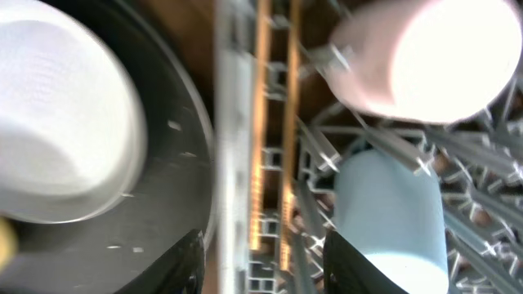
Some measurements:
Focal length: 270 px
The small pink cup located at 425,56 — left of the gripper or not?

no

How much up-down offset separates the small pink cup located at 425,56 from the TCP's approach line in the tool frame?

up by 2 in

